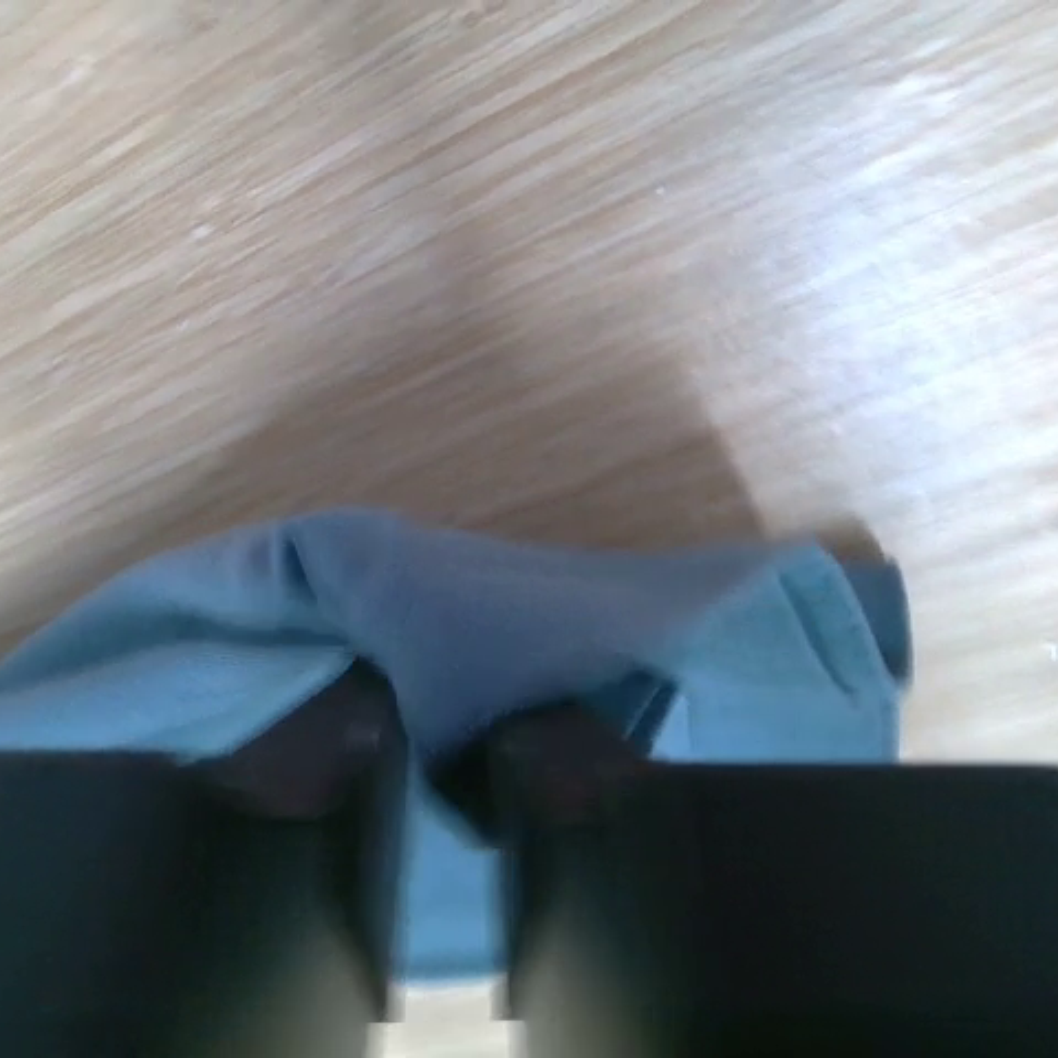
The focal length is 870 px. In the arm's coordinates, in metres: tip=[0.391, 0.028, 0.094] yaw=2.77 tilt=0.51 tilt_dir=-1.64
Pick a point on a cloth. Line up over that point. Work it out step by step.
Cloth: pixel (746, 651)
Going straight down, the gripper lands at: (500, 488)
Error right in the image ≈ 0.062 m
Error up in the image ≈ -0.033 m
Image right, in the arm's axes = (cos(yaw), sin(yaw)) = (cos(2.77), sin(2.77)) = (-0.932, 0.363)
Image up, in the arm's axes = (-sin(yaw), cos(yaw)) = (-0.363, -0.932)
Move = error right × image right + error up × image up = 0.062 × (-0.932, 0.363) + (-0.033) × (-0.363, -0.932) = (-0.046, 0.053) m
Target = tip + move = (0.391, 0.028) + (-0.046, 0.053) = (0.345, 0.081) m
Distance to move = √((-0.046)² + 0.053²) = 0.070 m
Already lined up (within 0.02 m)? 0.070 ≥ 0.02, so no
